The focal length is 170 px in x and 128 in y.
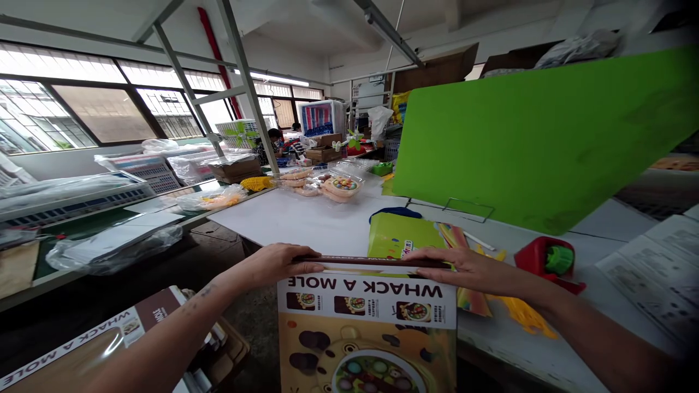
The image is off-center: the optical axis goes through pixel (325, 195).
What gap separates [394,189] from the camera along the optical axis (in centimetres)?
90.0

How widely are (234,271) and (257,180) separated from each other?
3.348ft

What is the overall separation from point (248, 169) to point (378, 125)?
1.802 metres

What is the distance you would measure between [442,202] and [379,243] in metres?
0.457

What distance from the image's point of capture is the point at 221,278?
229 millimetres

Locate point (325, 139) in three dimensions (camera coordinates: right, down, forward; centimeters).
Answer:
(0.4, -82.0, 187.2)

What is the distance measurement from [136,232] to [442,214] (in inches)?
52.12

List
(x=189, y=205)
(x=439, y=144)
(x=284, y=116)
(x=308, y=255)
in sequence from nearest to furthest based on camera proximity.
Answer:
(x=308, y=255), (x=439, y=144), (x=189, y=205), (x=284, y=116)

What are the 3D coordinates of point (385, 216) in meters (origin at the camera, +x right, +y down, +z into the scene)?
(0.248, 0.117, 0.700)

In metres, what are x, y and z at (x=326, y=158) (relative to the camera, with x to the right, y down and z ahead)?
(0.011, -0.462, 1.593)

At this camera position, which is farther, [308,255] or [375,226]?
[375,226]

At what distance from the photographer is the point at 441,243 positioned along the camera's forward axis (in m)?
0.565

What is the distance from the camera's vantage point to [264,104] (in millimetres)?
5396

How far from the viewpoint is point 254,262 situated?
9.73 inches

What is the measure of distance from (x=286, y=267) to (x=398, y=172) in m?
0.760

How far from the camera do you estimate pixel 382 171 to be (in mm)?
1277

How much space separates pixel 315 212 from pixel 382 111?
2.085 meters

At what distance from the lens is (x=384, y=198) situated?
924mm

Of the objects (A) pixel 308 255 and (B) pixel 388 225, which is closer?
(A) pixel 308 255

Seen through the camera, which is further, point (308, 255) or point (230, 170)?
point (230, 170)

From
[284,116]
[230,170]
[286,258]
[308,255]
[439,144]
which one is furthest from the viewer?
[284,116]

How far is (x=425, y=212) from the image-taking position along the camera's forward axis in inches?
29.87

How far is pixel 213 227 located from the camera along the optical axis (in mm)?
1873
